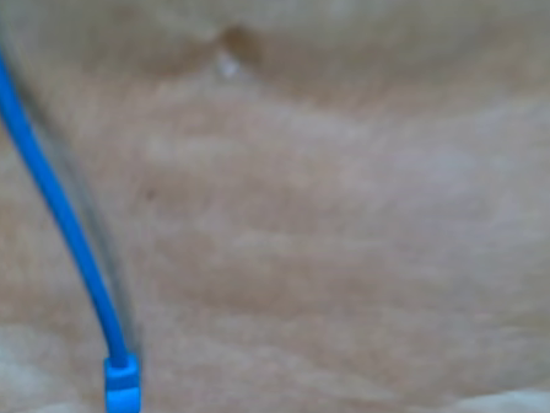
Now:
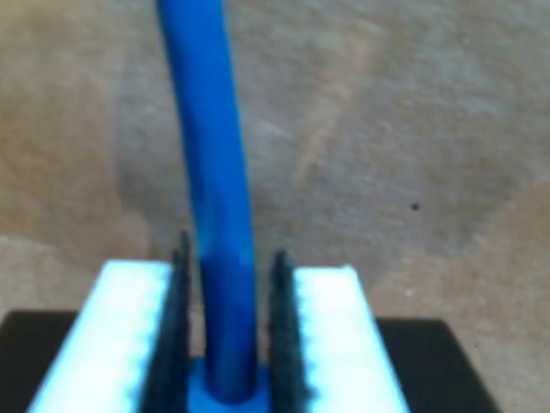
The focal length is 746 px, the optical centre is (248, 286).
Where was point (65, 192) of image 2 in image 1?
[34, 309]
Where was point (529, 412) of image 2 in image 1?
[215, 358]
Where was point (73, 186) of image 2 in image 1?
[36, 307]
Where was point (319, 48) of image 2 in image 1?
[116, 256]
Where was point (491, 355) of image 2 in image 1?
[197, 341]
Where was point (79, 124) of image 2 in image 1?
[37, 287]
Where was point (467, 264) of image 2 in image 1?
[180, 313]
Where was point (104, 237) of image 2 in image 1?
[50, 322]
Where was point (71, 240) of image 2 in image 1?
[37, 325]
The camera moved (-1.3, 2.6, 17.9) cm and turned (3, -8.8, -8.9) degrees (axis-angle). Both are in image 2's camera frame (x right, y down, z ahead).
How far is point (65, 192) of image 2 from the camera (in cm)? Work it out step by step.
Same point in image 1: (34, 309)
Lens distortion: small
Corrected for the turn = (34, 309) rotated by (-3, 8.8, 8.9) degrees = (149, 323)
Disparity in y = 323 - 192 = 131 px
Pixels from centre = 323 - 286 = 37 px
Depth = (focal length * move down - pixels from centre * move ahead) / disparity = (746 * 2.6 - 37 * 17.9) / 131 = (1939.6 - 662.3) / 131 = 1277.3 / 131 = 9.8 cm
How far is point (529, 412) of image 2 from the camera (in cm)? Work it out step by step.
Same point in image 1: (215, 358)
Lens distortion: small
Corrected for the turn = (215, 358) rotated by (-3, 8.8, 8.9) degrees = (316, 401)
Disparity in x = 316 - 529 = -213 px
Pixels from centre = 316 - 248 = 68 px
Depth = (focal length * move right - pixels from centre * move ahead) / disparity = (746 * (-1.3) - 68 * 17.9) / (-213) = (-969.8 - 1217.2) / (-213) = -2187 / (-213) = 10.3 cm
